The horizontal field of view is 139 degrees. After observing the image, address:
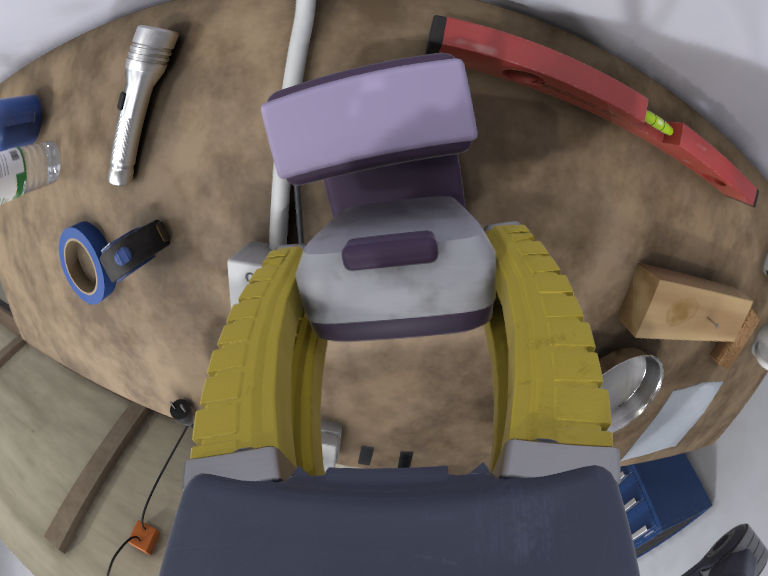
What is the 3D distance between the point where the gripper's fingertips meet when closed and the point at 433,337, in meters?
0.188

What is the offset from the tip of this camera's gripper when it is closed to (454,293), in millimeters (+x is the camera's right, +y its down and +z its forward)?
(16, 7, -41)

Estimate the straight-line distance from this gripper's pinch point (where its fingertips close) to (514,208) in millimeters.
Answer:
166

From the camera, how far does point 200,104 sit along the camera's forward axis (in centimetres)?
22.3

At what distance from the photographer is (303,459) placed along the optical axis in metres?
0.088

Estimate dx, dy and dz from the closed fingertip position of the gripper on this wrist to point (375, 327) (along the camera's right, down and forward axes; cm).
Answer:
(-1.1, 1.9, -3.2)

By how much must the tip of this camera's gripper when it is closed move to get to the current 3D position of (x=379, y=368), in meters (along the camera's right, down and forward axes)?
(-0.013, 0.094, 0.198)

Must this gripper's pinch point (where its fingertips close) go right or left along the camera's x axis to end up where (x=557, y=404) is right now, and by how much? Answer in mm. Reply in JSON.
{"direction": "right", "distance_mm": 30}

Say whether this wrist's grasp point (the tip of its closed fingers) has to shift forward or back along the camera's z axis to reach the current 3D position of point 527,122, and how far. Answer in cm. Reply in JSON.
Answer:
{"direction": "forward", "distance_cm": 7.4}

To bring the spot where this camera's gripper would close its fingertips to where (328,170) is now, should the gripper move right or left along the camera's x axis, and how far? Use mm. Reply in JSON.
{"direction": "left", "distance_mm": 32}

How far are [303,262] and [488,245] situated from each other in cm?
6.7

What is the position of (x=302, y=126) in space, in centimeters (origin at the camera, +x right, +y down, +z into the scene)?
(-3.5, -7.0, 12.2)

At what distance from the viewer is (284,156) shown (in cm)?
12.9

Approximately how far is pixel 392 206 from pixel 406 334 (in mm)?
91

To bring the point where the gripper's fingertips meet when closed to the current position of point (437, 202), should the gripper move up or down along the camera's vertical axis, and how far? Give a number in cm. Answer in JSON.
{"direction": "up", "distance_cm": 4.4}

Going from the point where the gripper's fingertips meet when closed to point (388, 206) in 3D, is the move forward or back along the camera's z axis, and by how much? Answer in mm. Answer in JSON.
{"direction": "forward", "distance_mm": 35}

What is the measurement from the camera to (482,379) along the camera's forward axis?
34.6 cm

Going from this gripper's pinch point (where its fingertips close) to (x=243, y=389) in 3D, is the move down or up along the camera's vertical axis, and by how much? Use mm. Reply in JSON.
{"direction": "down", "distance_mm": 31}

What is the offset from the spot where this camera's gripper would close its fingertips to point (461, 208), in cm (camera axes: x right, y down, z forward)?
(3.1, -3.5, 0.5)

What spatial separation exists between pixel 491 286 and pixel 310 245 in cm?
7.1
